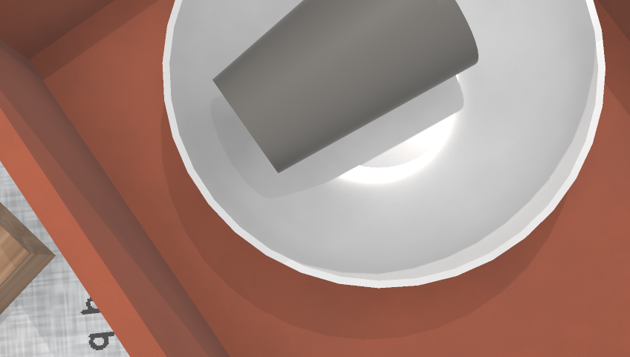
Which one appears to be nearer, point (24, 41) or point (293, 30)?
point (293, 30)

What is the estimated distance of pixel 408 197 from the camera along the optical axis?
43.8 cm

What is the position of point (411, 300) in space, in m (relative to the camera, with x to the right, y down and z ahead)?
(0.045, 0.056, 0.440)

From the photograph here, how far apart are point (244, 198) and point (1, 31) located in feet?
0.425

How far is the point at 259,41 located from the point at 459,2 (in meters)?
0.105

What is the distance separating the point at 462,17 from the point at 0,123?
184 mm

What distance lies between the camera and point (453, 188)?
1.427ft

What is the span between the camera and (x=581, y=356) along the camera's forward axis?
43.4 centimetres

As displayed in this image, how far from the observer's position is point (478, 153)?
43.8 centimetres

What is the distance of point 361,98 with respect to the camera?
0.391 m

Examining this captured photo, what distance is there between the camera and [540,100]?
16.80 inches

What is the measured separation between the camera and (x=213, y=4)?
42.7 cm

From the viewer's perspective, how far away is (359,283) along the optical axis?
0.390m

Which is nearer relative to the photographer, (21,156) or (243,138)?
(21,156)

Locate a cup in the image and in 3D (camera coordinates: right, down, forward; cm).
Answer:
(342, 70), at (1.1, -4.4, 38.5)

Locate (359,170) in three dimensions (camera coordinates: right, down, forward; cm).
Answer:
(2.1, -0.4, 44.4)

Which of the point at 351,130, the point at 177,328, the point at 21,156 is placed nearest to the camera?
the point at 21,156

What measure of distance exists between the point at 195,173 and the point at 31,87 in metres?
0.087
